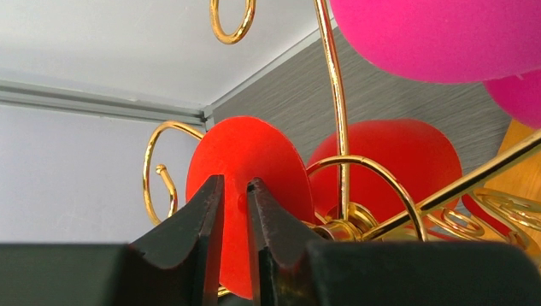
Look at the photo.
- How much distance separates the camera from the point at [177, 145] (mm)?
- 760 millimetres.
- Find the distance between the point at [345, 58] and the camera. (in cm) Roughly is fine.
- 52 centimetres.
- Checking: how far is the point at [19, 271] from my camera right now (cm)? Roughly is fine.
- 3 centimetres.
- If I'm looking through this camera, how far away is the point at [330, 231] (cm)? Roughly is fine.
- 12 centimetres.
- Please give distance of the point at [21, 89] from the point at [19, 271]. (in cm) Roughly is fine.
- 66 centimetres.
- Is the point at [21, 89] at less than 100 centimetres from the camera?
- Yes.
